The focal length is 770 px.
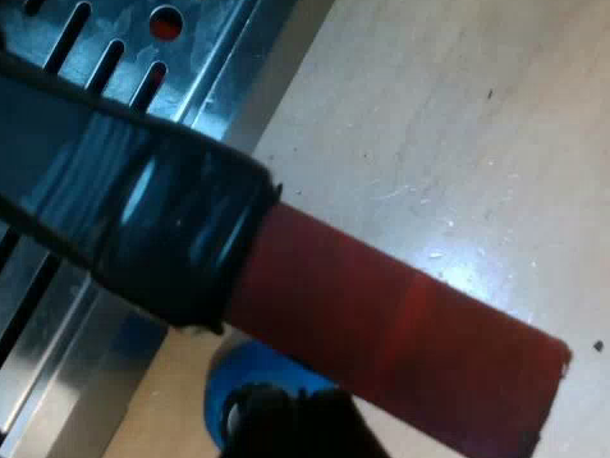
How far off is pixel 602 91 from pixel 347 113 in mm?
101

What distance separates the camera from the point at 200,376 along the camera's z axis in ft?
0.975

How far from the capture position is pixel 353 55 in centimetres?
31.8

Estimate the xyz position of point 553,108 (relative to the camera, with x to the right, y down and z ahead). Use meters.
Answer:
(0.098, -0.048, 0.315)

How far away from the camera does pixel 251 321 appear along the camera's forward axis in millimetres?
103

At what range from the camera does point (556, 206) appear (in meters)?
0.309

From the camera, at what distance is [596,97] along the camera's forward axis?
0.315 metres

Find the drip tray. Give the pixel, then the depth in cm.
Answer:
(92, 56), 25.6 cm

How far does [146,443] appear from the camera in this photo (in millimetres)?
293

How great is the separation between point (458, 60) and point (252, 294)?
9.37 inches

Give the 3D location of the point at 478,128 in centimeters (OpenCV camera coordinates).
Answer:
(6.9, -4.0, 31.3)

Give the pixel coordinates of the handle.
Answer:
(247, 260)

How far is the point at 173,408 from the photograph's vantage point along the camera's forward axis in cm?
29.5

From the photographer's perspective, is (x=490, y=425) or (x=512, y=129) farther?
(x=512, y=129)

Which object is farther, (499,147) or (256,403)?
(499,147)

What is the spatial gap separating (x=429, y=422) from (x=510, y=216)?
0.738 feet

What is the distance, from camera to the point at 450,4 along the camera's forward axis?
1.053 feet

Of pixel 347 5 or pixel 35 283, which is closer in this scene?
pixel 35 283

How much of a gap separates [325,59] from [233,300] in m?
0.228
